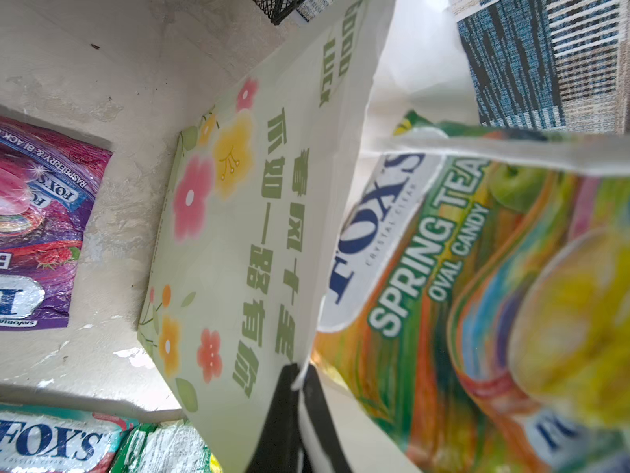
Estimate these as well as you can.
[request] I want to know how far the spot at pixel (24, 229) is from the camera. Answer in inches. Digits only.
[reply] 7.3
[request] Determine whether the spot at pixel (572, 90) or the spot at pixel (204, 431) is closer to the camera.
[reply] spot at pixel (204, 431)
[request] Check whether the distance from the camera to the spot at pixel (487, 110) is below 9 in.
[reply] No
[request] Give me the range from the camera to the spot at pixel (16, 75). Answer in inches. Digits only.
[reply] 7.6
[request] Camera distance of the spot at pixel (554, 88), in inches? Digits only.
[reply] 18.5
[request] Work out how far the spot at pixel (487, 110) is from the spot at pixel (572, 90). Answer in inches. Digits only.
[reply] 4.7
